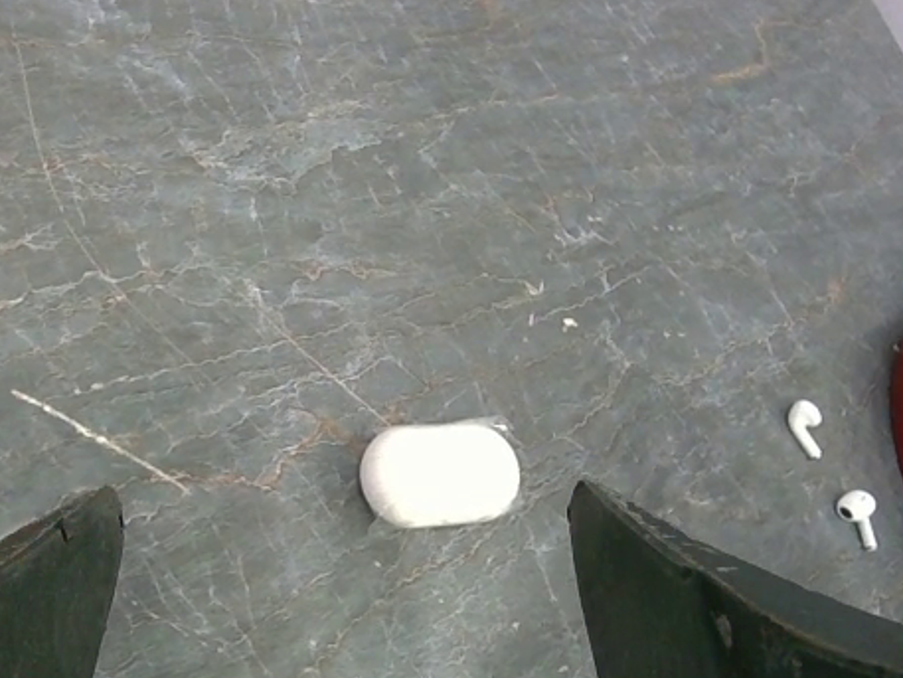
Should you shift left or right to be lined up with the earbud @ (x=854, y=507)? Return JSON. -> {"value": "right"}
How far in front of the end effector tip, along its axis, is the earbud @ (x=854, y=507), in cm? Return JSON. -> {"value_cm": 13.5}
